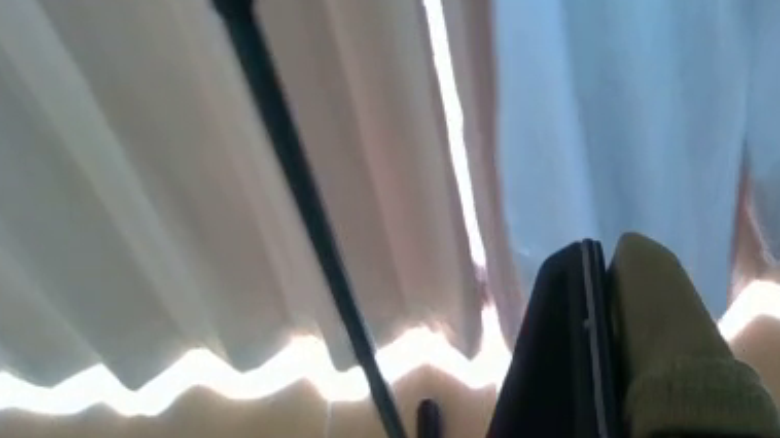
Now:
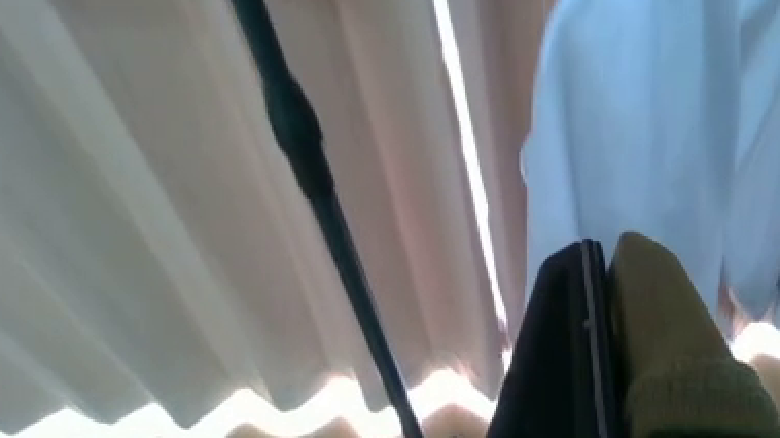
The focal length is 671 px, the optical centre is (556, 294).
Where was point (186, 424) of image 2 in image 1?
[133, 386]
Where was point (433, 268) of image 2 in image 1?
[404, 201]
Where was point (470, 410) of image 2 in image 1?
[446, 371]
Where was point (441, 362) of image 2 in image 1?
[415, 319]
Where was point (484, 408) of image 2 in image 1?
[462, 369]
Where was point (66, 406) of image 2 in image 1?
[2, 369]
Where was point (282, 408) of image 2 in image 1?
[241, 368]
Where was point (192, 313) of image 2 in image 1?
[137, 254]
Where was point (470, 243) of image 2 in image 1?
[444, 168]
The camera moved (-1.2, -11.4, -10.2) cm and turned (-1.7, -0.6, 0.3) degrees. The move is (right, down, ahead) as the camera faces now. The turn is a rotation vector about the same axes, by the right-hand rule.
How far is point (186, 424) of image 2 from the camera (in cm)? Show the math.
In image 1: (133, 386)
Lens distortion: small
Without the rotation = (133, 386) rotated by (1.7, 0.6, -0.3) degrees = (145, 367)
Disparity in y = 367 - 424 = -57 px
Pixels from centre = 367 - 294 = 73 px
Depth = (focal length × move down - pixels from centre × move ahead) / disparity = (671 × (-11.4) - 73 × (-10.2)) / (-57) = (-7649.4 - (-744.6)) / (-57) = -6904.8 / (-57) = 121.1 cm
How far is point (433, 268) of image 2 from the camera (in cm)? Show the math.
In image 1: (404, 201)
Lens distortion: small
Without the rotation = (404, 201) rotated by (1.7, 0.6, -0.3) degrees = (410, 182)
Disparity in y = 182 - 268 = -86 px
Pixels from centre = 182 - 294 = -112 px
Depth = (focal length × move down - pixels from centre × move ahead) / disparity = (671 × (-11.4) - (-112) × (-10.2)) / (-86) = (-7649.4 - 1142.4) / (-86) = -8791.8 / (-86) = 102.2 cm
